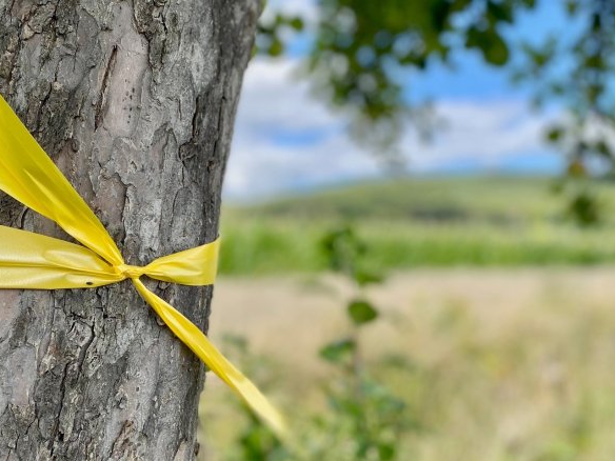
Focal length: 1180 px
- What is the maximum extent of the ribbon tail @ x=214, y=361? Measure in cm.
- 13.1 cm
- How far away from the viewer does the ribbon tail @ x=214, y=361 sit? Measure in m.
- 0.689 m
